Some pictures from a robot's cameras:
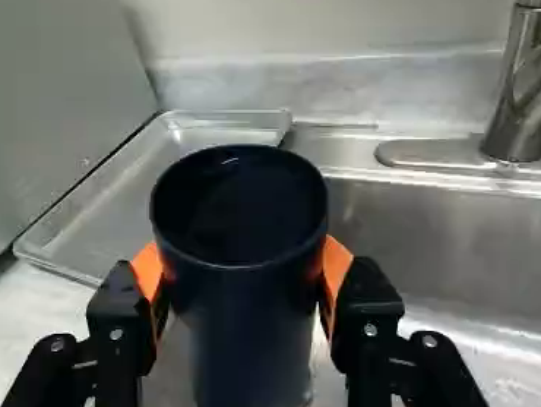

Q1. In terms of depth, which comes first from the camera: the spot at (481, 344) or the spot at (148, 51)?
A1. The spot at (481, 344)

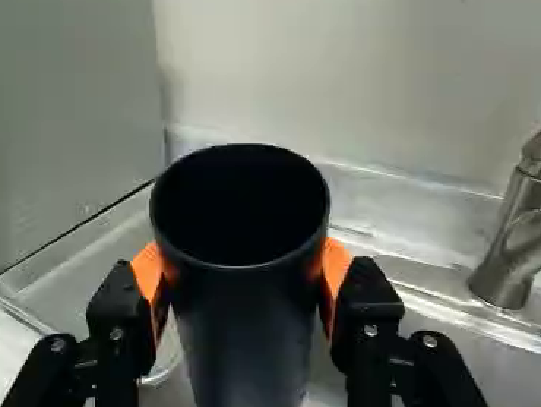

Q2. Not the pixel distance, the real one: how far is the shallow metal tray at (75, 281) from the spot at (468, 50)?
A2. ~530 millimetres

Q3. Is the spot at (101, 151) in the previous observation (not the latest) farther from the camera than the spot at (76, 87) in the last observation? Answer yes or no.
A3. Yes

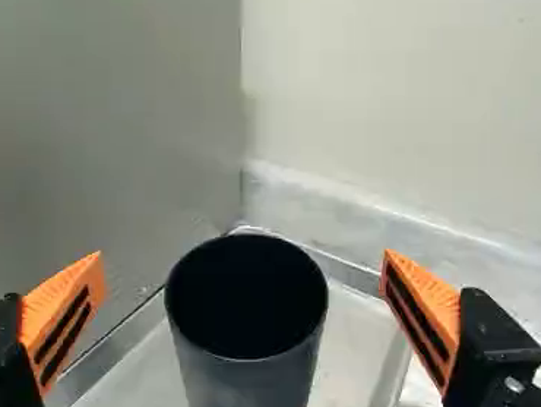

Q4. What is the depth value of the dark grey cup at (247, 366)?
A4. ~156 millimetres

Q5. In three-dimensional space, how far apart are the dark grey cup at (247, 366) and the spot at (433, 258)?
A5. ~312 millimetres

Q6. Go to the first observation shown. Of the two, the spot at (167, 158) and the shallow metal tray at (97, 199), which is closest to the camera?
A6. The shallow metal tray at (97, 199)

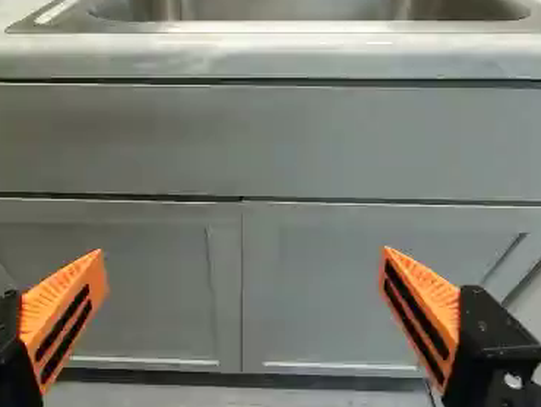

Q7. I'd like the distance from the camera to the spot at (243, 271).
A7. ~591 millimetres

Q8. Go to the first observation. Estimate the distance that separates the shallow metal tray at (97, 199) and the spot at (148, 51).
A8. ~281 millimetres

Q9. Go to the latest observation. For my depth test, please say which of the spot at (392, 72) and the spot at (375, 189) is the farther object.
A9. The spot at (375, 189)

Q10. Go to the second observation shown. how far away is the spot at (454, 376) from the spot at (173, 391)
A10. ~296 millimetres

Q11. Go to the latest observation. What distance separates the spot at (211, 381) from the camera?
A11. ~894 millimetres

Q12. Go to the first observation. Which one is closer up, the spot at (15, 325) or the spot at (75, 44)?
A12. The spot at (15, 325)

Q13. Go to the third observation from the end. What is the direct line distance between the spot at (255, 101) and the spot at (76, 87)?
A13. ~257 millimetres

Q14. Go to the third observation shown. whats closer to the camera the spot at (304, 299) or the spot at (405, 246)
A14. The spot at (304, 299)

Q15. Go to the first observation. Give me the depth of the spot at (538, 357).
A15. ~428 millimetres

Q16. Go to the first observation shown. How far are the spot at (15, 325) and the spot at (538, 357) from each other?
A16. ~557 millimetres

